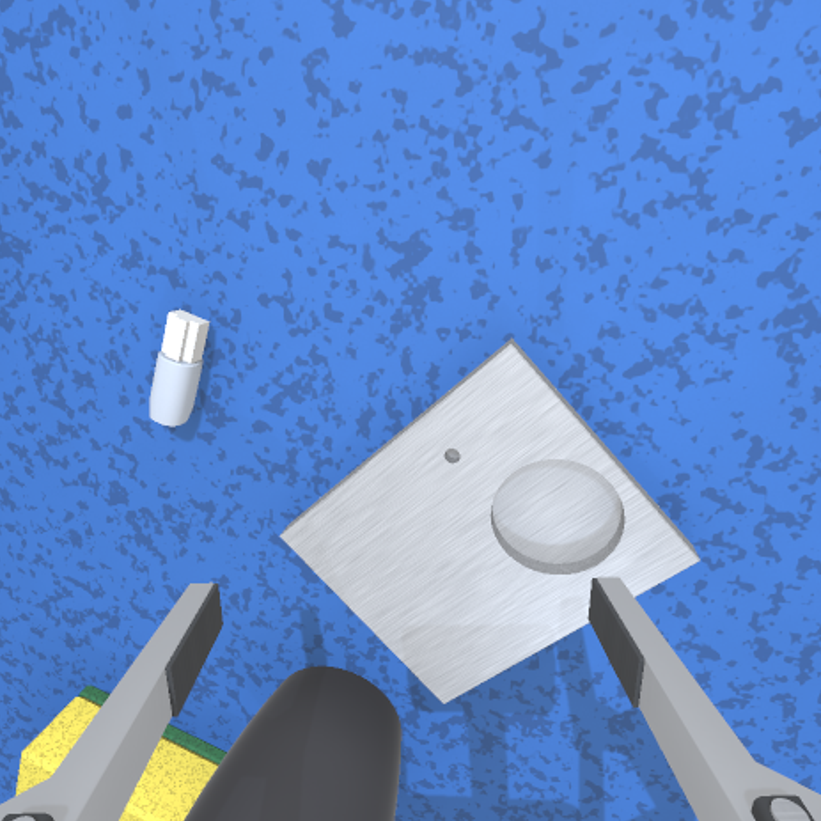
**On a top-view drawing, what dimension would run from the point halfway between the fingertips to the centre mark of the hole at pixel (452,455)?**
about 18 mm

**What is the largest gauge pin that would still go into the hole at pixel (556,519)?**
about 43 mm

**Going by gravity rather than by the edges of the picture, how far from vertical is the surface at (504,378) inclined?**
about 90°

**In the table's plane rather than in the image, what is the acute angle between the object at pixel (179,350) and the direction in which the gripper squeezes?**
about 70°

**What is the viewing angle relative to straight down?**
about 22°

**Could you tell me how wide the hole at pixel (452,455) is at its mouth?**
about 5 mm

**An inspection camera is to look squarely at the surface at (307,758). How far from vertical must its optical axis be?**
about 86°

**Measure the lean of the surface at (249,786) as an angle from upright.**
about 2°

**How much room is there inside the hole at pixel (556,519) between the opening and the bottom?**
about 7 mm

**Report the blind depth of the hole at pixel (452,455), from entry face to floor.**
about 4 mm

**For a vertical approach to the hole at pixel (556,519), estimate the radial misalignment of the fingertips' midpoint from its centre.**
about 39 mm

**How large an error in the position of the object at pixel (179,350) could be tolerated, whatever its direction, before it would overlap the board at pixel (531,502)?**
about 55 mm

